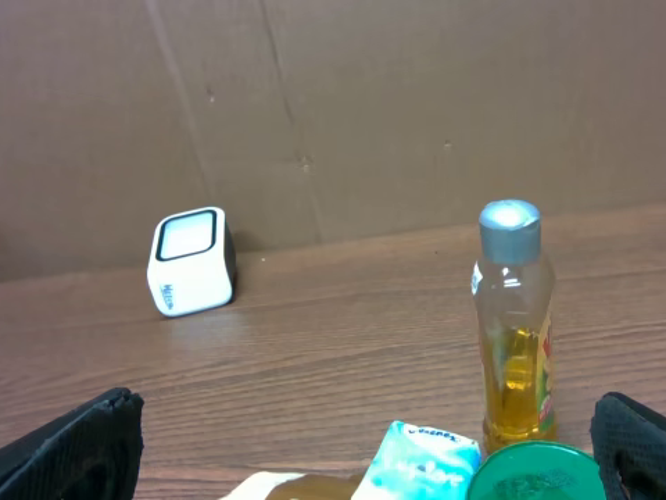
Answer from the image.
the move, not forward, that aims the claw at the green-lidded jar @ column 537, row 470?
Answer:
Right 2.7in and down 3.7in
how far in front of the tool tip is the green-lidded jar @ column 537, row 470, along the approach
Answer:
2.5in
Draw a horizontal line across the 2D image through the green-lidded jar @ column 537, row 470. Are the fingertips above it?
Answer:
Yes
